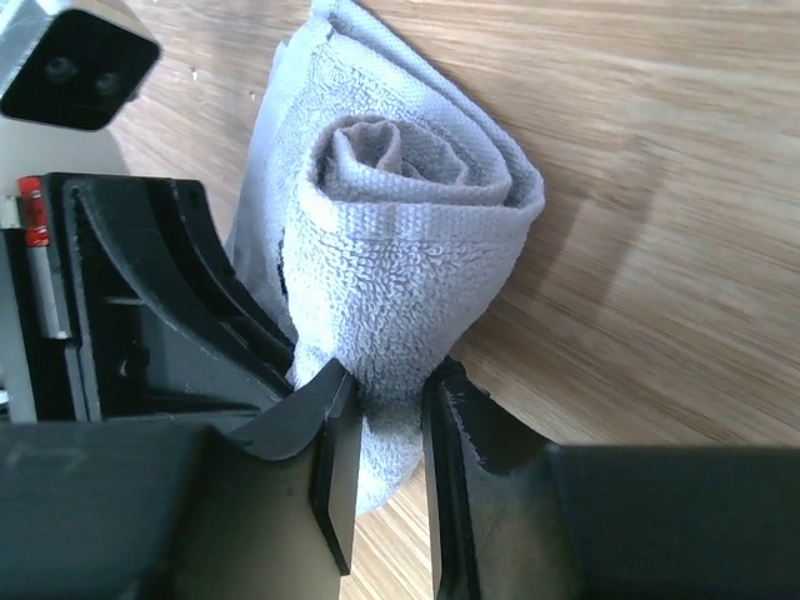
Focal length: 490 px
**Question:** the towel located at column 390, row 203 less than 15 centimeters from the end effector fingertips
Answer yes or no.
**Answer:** yes

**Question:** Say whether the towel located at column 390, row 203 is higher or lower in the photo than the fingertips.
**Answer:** higher

